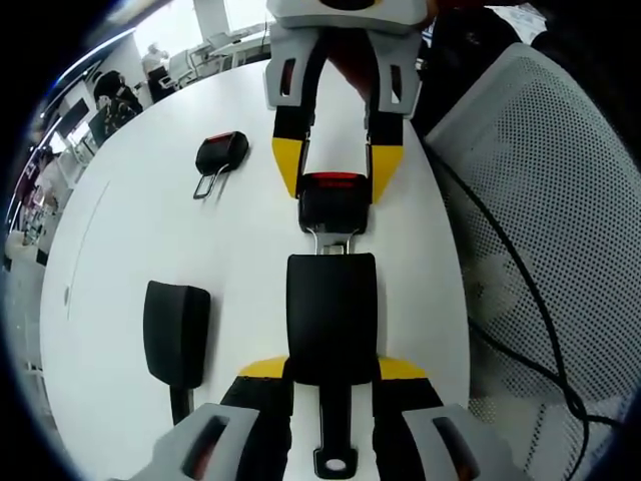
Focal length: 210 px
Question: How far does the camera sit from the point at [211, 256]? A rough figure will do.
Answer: 151 mm

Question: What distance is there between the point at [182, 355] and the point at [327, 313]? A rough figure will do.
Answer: 98 mm

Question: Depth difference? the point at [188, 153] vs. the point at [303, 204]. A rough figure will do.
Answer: 69 mm

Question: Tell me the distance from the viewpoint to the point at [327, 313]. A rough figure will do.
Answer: 104 mm

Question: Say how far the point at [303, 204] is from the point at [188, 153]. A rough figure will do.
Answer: 204 mm

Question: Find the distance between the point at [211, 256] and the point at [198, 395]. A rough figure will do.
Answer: 111 mm

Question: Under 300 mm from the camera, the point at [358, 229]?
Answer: yes

